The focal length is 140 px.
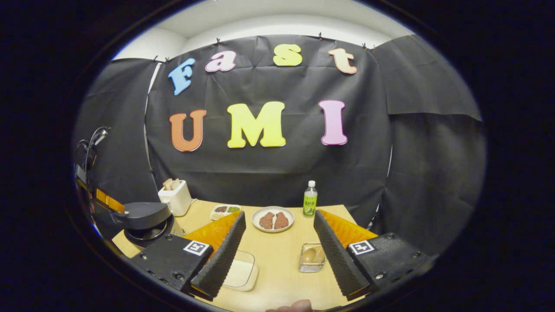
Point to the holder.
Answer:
[312,257]

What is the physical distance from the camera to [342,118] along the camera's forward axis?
75.6 cm

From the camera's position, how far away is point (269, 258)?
0.37 meters

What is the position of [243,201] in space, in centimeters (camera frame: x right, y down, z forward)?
(-22.2, 31.6, 84.7)

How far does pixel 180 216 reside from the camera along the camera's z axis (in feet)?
1.79

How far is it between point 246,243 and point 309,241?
0.25 m

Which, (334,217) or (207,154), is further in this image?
(207,154)

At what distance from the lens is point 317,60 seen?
68.9cm

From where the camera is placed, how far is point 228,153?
0.81 m

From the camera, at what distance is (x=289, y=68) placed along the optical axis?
712 mm

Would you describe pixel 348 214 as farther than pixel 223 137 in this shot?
No

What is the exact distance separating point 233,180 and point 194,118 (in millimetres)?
528

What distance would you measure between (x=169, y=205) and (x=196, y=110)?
0.67 metres

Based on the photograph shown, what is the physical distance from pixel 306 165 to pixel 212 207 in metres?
0.63

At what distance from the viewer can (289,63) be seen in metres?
0.71

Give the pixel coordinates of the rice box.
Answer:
(240, 271)

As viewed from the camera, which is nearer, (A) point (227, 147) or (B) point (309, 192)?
(B) point (309, 192)

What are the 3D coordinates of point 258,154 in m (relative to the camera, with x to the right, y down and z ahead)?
(-0.116, -0.033, 0.810)

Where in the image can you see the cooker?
(145, 220)

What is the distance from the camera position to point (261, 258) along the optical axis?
36.1cm

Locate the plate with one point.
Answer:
[273, 219]
